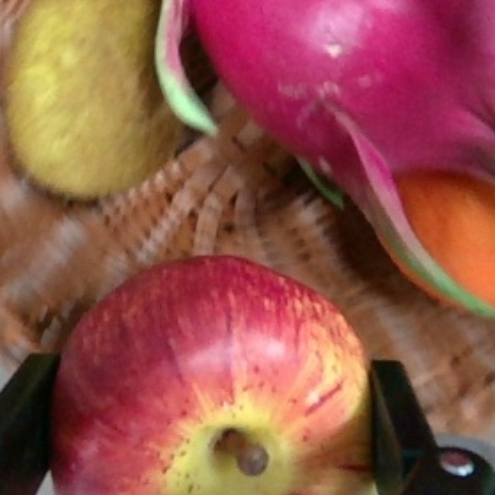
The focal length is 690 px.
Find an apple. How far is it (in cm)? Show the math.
Position in the image: (210, 410)
Endpoints: (54, 412), (368, 412)
Size in pixels = 368 - 54 = 314 px
Real size ≈ 6.3 cm
Distance = focal length × real size / size in pixels = 690 × 6.3 / 314 = 13.8 cm
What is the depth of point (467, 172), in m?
0.190
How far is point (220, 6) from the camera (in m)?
0.173
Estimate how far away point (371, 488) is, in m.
0.138
